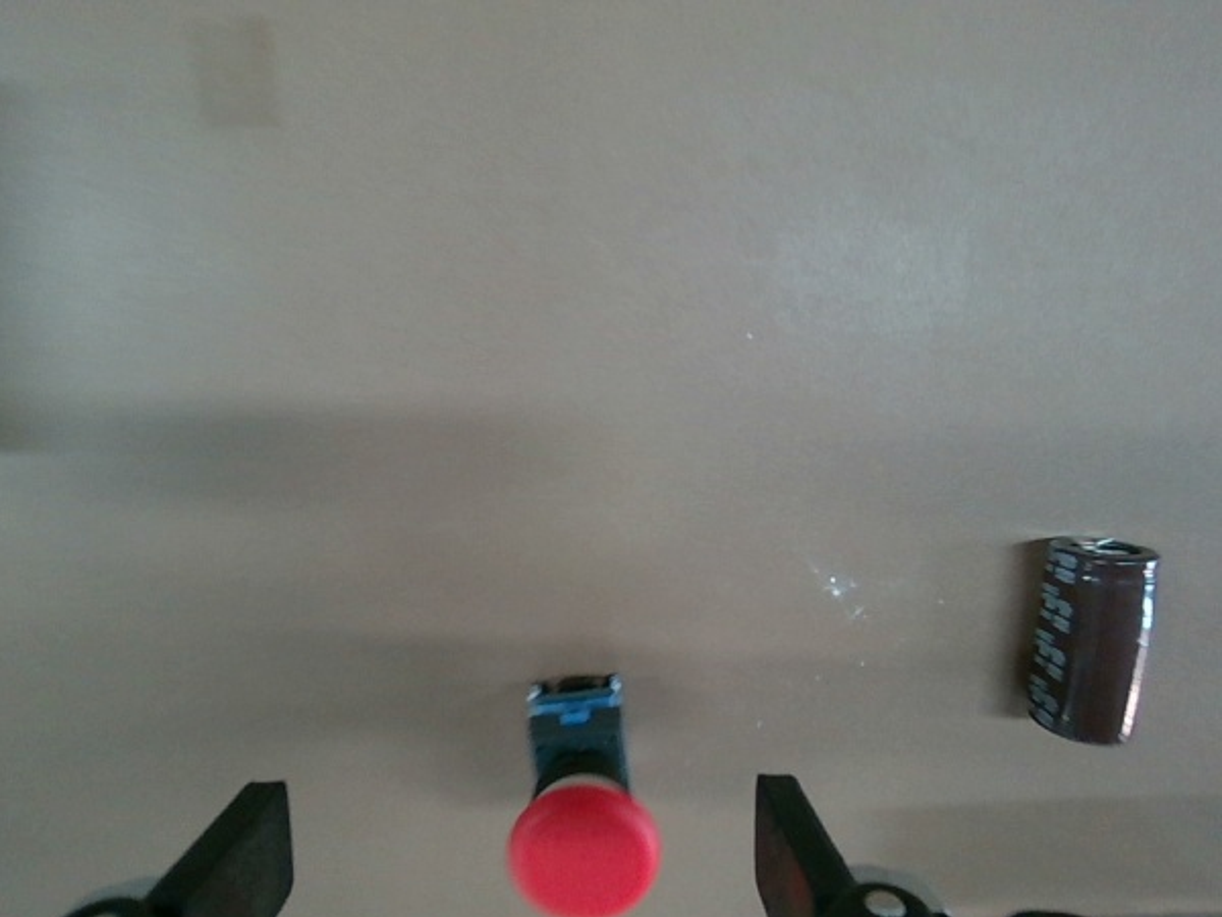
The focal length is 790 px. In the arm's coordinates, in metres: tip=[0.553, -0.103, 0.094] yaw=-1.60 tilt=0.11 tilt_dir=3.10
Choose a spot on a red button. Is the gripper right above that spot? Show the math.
Red button: pixel (585, 844)
Going straight down, the gripper lands at: (545, 624)
Gap right in the image ≈ 0.012 m
Gap up in the image ≈ -0.032 m
Image right, in the arm's axes = (cos(yaw), sin(yaw)) = (cos(-1.60), sin(-1.60)) = (-0.029, -1.000)
Image up, in the arm's axes = (-sin(yaw), cos(yaw)) = (1.000, -0.029)
Move = gap right × image right + gap up × image up = 0.012 × (-0.029, -1.000) + (-0.032) × (1.000, -0.029) = (-0.032, -0.011) m
Target = tip + move = (0.553, -0.103) + (-0.032, -0.011) = (0.521, -0.114) m
Distance to move = √((-0.032)² + (-0.011)²) = 0.034 m
Lined up (within 0.02 m)? 0.034 ≥ 0.02, so no
